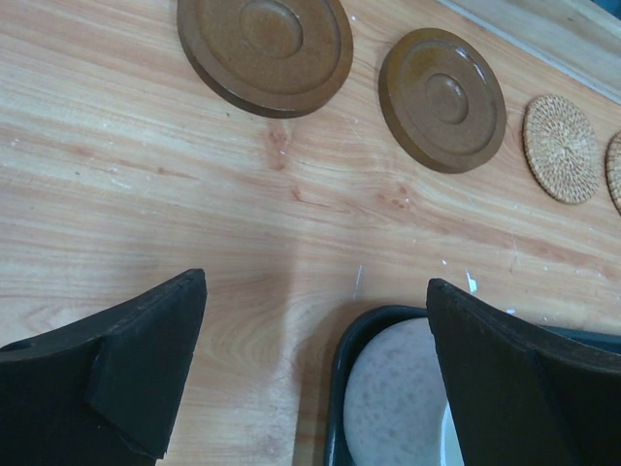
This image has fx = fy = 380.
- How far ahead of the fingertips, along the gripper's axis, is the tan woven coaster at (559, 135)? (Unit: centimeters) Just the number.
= 20.1
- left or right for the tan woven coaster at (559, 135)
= right
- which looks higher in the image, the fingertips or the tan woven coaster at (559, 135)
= the tan woven coaster at (559, 135)
